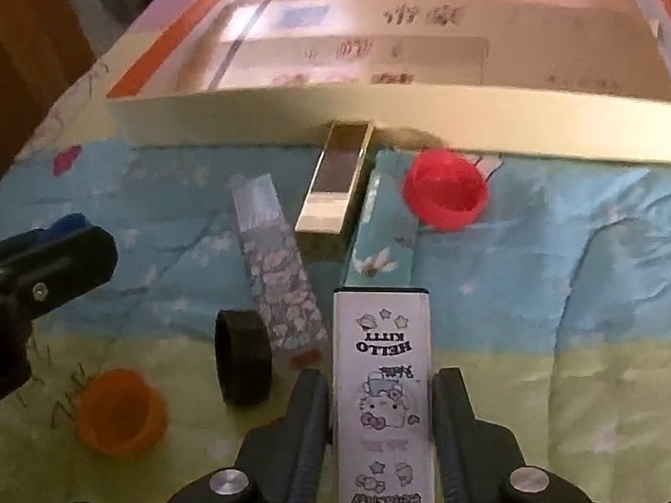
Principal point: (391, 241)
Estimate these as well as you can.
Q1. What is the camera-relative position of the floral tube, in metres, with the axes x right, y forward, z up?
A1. -0.034, 0.162, -0.008

